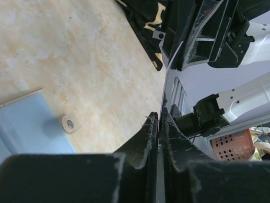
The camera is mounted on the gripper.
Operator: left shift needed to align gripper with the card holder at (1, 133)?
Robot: yep
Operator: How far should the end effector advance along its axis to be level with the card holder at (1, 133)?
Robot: About 1.0 centimeters along the axis.
